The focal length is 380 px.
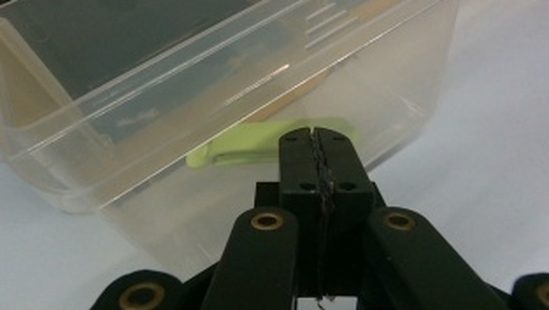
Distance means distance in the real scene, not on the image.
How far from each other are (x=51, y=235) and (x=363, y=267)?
0.158 m

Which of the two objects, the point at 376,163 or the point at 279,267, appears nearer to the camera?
the point at 279,267

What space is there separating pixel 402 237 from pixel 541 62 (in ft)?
0.568

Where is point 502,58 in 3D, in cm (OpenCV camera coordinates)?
(11.8, -5.0, 19.5)

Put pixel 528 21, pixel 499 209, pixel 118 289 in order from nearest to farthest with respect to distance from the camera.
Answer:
pixel 118 289, pixel 499 209, pixel 528 21

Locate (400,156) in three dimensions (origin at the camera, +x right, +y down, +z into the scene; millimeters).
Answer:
(56, 1, 170)

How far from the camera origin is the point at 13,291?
164 millimetres

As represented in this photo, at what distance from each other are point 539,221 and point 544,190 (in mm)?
15

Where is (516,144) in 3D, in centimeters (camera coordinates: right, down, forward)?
(10.4, -0.5, 16.3)

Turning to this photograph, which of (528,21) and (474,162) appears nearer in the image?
(474,162)

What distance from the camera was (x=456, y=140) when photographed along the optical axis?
16.9 cm

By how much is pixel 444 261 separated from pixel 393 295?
0.010 meters

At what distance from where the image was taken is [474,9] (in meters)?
0.223

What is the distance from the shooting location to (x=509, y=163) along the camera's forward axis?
0.518 feet

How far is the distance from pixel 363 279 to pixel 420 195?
0.088m

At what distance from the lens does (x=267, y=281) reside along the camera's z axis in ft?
0.194

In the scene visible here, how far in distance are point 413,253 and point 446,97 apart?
0.143 metres

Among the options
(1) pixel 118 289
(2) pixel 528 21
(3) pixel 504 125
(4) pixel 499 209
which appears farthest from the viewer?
(2) pixel 528 21

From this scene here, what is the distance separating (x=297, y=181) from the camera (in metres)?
0.084

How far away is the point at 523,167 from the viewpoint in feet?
0.510

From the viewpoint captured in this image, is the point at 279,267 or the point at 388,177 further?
the point at 388,177

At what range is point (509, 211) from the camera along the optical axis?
0.478 ft

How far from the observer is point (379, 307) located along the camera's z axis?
2.84 inches
